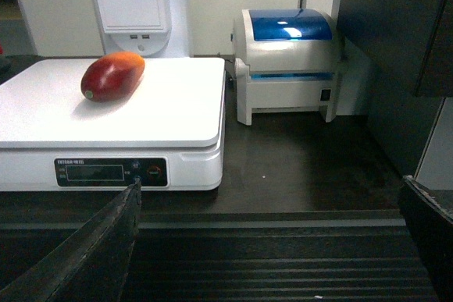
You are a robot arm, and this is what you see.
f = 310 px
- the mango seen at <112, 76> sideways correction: Left 17.5 cm.
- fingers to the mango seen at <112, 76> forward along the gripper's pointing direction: 30.2 cm.
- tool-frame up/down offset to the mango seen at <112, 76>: Down 8.4 cm.
